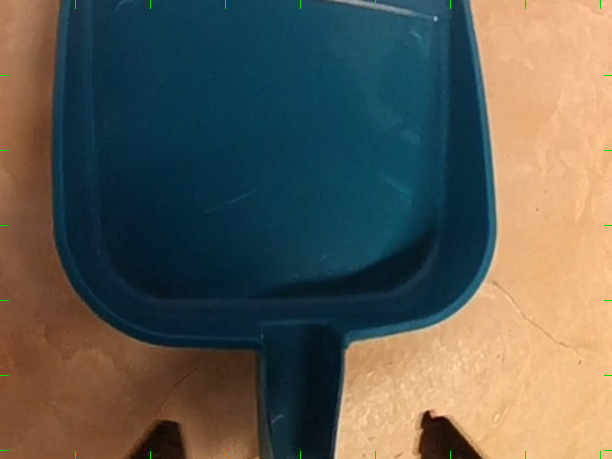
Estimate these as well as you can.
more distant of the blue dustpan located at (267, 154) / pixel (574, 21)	pixel (574, 21)
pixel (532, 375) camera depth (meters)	0.171
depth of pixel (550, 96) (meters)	0.178
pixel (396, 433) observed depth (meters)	0.155
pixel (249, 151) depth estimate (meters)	0.143
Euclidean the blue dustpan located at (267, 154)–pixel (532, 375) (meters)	0.121
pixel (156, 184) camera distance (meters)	0.135
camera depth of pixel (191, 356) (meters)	0.138
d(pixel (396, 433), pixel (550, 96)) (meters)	0.132
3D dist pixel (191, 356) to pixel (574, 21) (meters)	0.192
